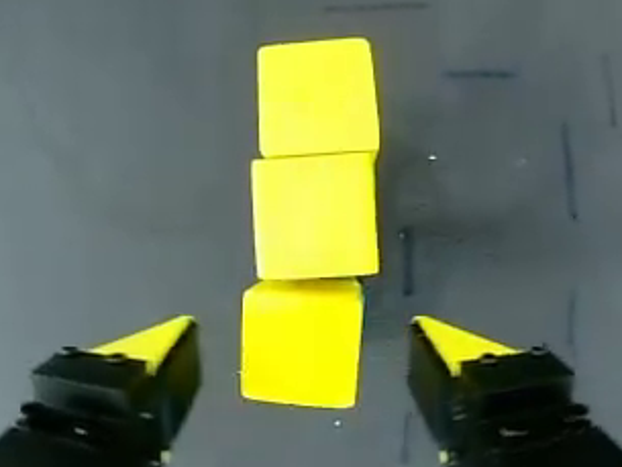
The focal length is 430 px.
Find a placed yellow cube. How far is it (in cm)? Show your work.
Position in the image: (313, 202)
Endpoints: (253, 220), (373, 214)
Size in the image = sqrt((373 - 253)**2 + (220 - 214)**2) = 120 px
Actual size ~ 2.9 cm
Distance = focal length * actual size / size in the image = 430 * 2.9 / 120 = 10.4 cm
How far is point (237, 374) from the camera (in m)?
0.186
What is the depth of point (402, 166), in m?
0.191
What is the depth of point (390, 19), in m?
0.200
